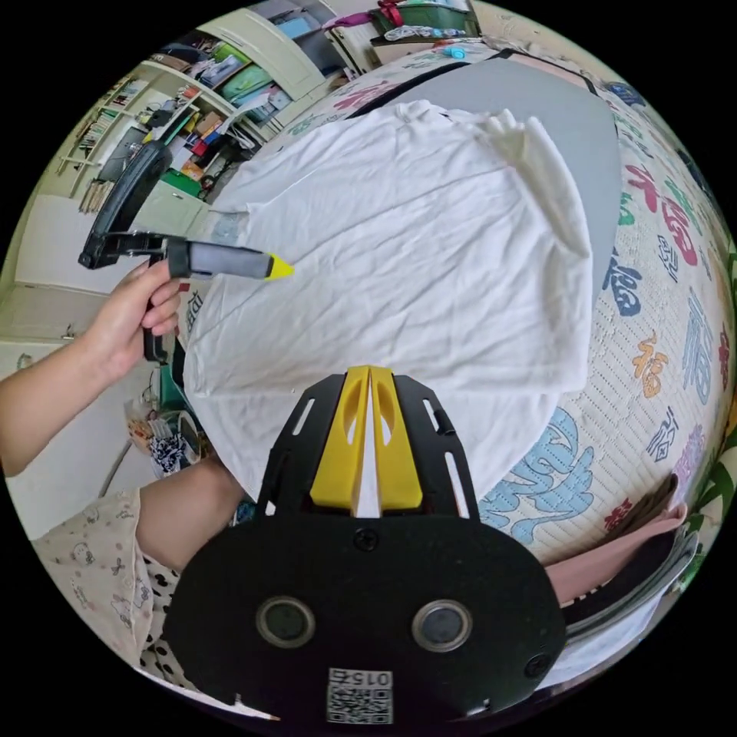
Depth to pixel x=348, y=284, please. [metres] Approx. 0.243 metres
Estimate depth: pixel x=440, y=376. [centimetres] Approx. 21.0 centimetres
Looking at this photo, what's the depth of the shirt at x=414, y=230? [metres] Approx. 0.214 metres
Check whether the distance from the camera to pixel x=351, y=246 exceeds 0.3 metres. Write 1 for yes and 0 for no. 0
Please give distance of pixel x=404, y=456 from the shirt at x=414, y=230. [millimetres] Approx. 244 millimetres
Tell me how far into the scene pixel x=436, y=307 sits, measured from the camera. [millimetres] Approx. 210 millimetres
